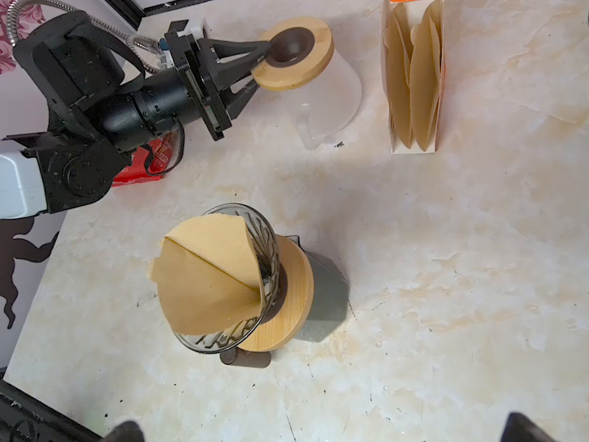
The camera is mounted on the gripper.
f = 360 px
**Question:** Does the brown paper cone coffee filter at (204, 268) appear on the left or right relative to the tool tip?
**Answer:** Left.

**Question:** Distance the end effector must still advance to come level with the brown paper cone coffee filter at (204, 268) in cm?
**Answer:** About 19.9 centimeters along the axis.

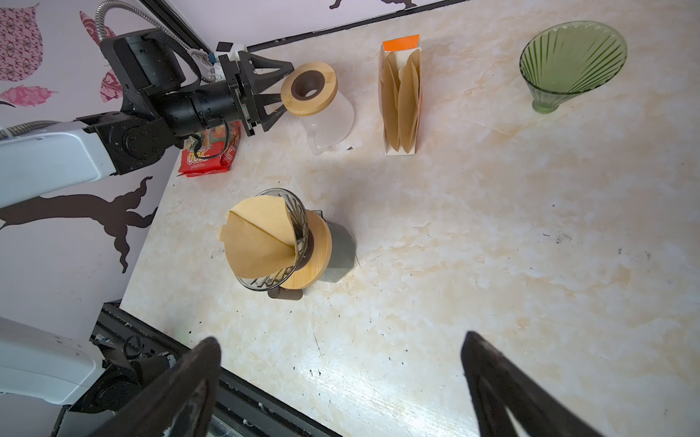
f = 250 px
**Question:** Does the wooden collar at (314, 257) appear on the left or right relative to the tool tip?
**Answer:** Left.

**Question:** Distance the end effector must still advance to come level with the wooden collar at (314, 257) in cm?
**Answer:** About 18.8 centimeters along the axis.

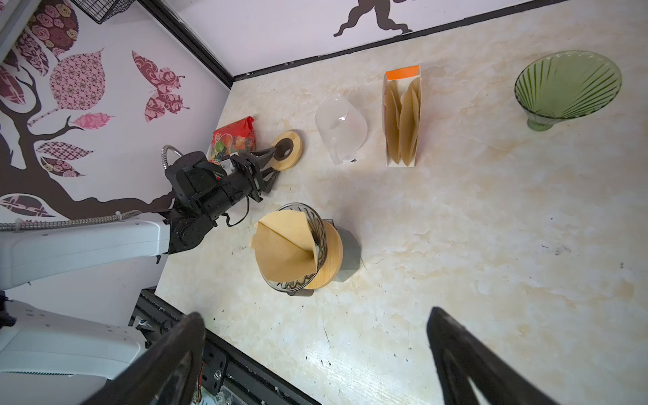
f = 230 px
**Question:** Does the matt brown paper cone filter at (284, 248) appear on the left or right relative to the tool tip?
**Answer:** Left.

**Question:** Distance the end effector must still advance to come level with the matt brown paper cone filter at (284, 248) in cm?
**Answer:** About 19.7 centimeters along the axis.

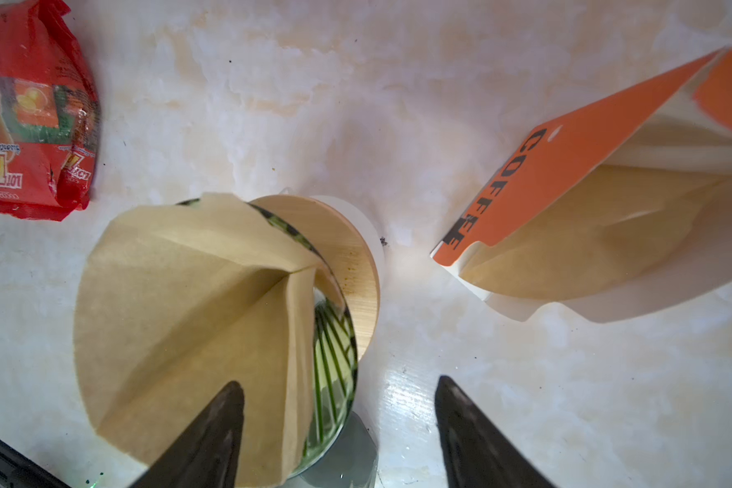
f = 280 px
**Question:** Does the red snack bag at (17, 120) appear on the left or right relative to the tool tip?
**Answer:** Left.

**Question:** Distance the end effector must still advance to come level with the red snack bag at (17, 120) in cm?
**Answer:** About 20.6 centimeters along the axis.

